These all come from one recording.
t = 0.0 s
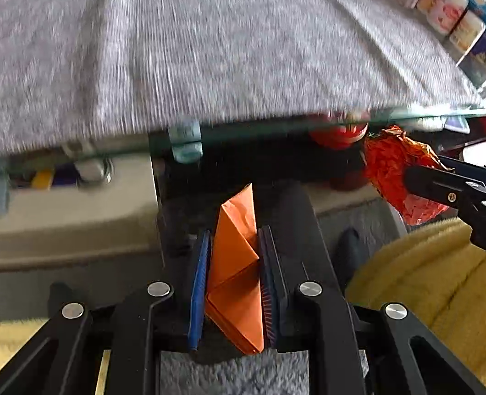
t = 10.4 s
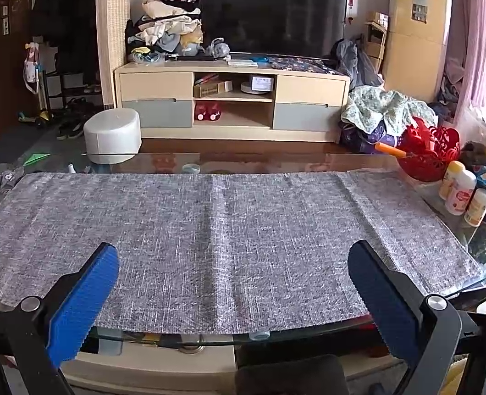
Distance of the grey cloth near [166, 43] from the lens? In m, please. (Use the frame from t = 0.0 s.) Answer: 0.218 m
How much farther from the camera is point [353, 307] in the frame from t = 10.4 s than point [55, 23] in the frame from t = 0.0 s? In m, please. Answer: 0.164 m
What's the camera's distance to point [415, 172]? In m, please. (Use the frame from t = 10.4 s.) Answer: 0.666 m
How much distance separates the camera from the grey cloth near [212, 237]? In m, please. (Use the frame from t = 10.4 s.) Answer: 0.479 m
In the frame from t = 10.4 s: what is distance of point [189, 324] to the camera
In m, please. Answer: 0.340 m
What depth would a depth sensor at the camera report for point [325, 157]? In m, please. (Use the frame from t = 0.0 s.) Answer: 0.422 m
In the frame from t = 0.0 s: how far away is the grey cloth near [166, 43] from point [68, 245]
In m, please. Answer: 0.340 m
